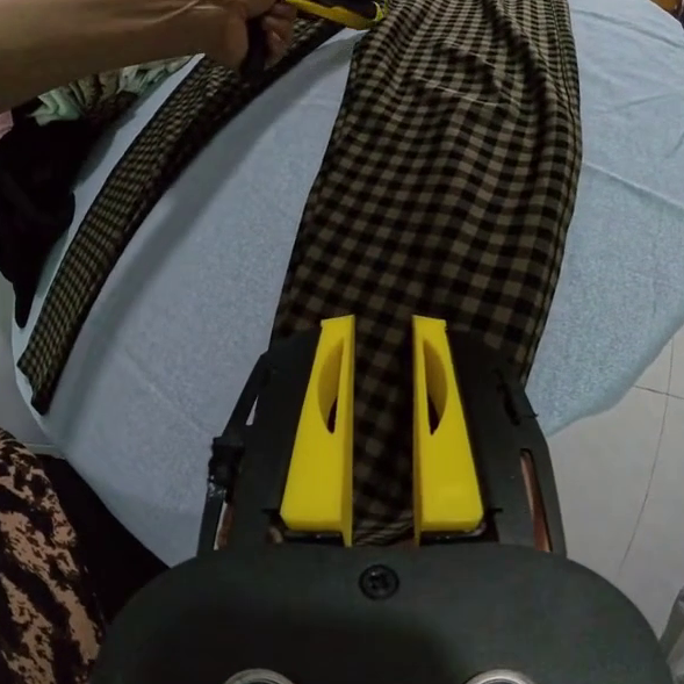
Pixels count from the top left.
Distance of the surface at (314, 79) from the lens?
0.355 m
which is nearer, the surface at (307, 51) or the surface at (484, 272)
the surface at (484, 272)
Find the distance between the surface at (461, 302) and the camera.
0.222 m
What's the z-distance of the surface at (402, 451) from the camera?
0.222 m
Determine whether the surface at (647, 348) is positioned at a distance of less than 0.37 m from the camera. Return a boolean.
true
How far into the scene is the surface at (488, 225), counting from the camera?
0.227 m
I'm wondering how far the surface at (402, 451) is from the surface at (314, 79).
0.458 m
